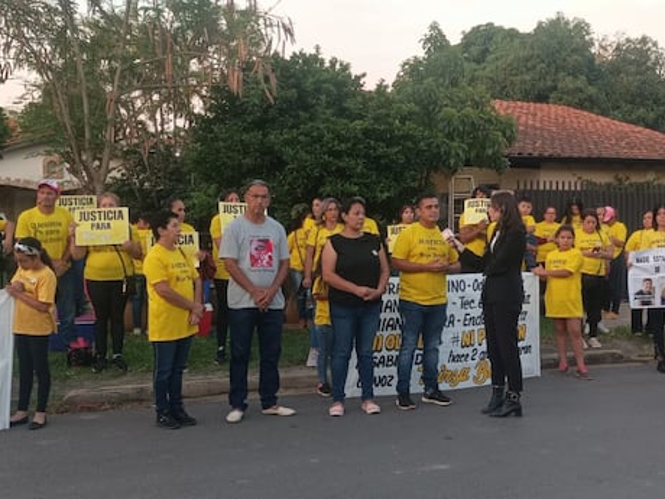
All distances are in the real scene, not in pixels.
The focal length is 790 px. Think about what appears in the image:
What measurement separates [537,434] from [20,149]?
30.6 metres

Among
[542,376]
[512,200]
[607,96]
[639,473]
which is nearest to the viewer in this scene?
[639,473]

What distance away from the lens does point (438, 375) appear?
7561 mm

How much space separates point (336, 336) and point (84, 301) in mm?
3555

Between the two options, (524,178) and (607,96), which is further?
(607,96)

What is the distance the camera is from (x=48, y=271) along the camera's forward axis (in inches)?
248

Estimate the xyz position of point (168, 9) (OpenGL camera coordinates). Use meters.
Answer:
(-2.25, 3.31, -10.97)

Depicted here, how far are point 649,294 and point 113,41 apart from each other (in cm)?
834

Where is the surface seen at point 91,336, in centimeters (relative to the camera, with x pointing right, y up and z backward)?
(-251, -91, -835)

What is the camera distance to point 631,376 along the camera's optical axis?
8.25 meters

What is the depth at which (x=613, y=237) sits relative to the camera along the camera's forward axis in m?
10.4

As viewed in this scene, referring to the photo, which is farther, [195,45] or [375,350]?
[195,45]

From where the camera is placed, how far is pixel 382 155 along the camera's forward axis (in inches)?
442

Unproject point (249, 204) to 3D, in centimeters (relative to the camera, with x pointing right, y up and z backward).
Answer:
(-66, 36, -635)

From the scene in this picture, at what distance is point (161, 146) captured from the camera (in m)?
18.5

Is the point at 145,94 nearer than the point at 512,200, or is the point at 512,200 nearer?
the point at 512,200

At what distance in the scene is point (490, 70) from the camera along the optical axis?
119 ft

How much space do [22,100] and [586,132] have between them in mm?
15361

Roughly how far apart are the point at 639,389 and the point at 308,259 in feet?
11.4

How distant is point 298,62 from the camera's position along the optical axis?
512 inches

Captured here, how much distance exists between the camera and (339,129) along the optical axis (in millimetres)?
11133

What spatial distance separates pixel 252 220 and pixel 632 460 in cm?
336

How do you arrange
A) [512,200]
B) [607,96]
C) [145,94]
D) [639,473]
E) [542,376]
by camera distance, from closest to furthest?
1. [639,473]
2. [512,200]
3. [542,376]
4. [145,94]
5. [607,96]
